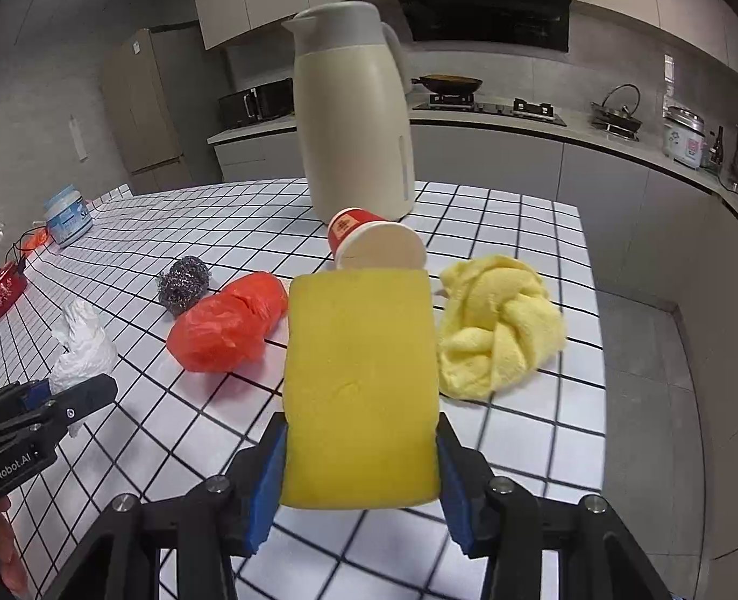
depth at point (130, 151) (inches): 74.2
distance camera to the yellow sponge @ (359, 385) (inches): 4.5
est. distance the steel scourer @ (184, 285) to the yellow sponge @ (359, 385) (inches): 9.4
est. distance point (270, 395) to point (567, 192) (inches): 60.4
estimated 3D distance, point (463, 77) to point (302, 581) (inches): 74.2
